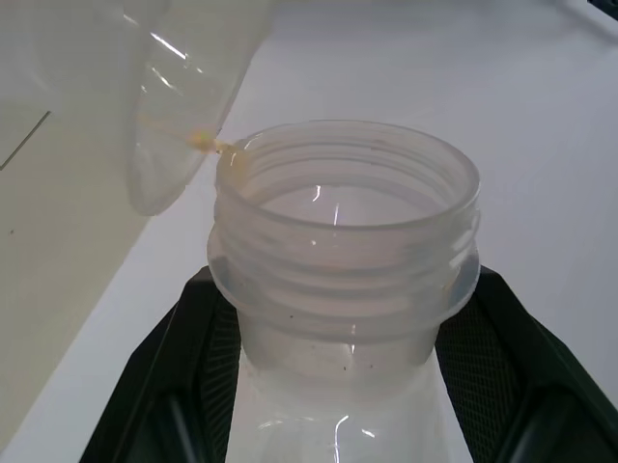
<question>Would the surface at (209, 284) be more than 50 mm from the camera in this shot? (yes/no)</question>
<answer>yes</answer>
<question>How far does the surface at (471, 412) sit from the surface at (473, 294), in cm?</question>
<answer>~2.2 cm</answer>
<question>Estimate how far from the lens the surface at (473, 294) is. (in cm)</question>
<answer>~7.2 cm</answer>
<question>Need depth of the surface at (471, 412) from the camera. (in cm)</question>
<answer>~7.2 cm</answer>
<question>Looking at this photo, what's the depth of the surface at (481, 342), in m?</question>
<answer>~0.069 m</answer>
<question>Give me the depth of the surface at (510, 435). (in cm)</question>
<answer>~6.3 cm</answer>
